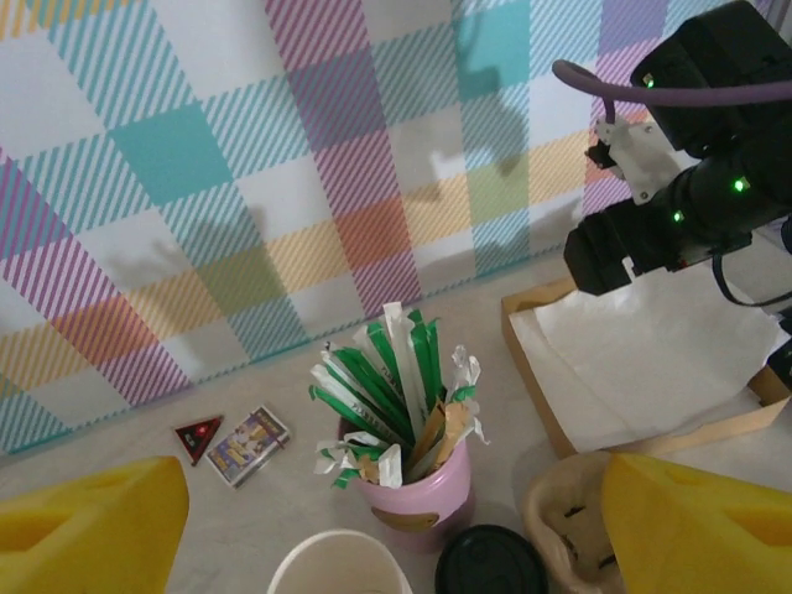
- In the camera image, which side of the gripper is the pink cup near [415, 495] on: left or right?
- right
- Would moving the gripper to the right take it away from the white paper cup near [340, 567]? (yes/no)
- yes
